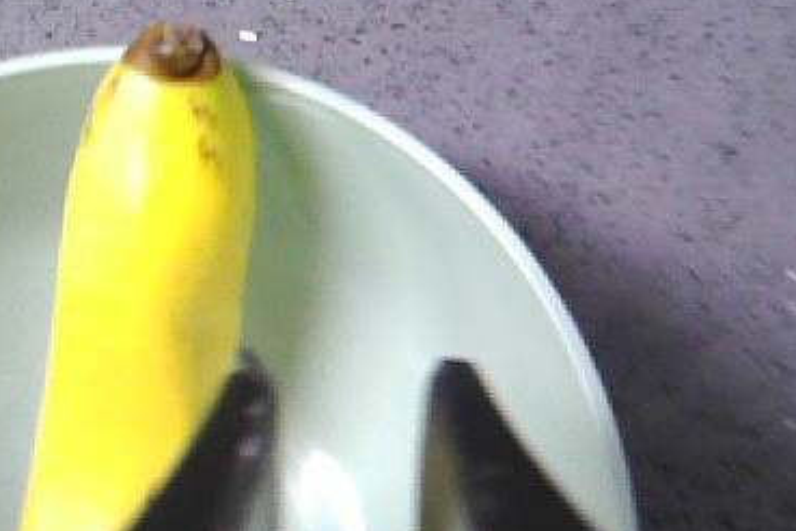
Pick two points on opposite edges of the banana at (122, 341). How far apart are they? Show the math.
Real size ≈ 3.8 cm
Edge pixels: (53, 330), (233, 360)
Size in pixels = sqrt((233 - 53)^2 + (360 - 330)^2) = 182 px
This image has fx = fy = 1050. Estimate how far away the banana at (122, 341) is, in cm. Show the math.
Depth = focal length * real size / size in pixels = 1050 * 3.8 / 182 = 21.9 cm
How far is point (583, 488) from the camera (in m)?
0.19
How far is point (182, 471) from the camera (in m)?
0.09
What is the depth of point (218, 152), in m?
0.20
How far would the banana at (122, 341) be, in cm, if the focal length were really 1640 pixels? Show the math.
Depth = focal length * real size / size in pixels = 1640 * 3.8 / 182 = 34.2 cm
